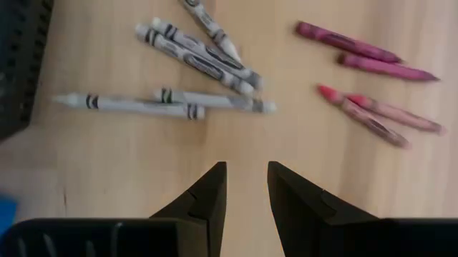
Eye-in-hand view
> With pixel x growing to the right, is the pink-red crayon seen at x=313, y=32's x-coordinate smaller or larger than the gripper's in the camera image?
Larger.
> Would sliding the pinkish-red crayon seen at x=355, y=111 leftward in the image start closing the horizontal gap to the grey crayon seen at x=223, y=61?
Yes.
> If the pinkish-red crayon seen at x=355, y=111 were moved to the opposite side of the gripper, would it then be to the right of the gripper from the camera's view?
No.
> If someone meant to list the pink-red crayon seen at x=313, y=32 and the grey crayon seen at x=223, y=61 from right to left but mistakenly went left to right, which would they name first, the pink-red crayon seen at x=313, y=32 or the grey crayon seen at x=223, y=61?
The grey crayon.
